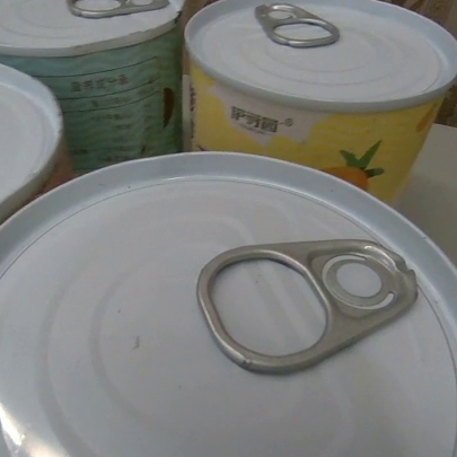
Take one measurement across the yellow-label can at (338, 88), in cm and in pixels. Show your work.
Real size: about 6.6 cm
Edge pixels: (186, 46), (434, 115)
Size in the image = sqrt((434 - 186)^2 + (115 - 46)^2) = 257 px
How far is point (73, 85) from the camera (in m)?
0.12
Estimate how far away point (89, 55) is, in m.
0.12
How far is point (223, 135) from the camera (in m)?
0.12
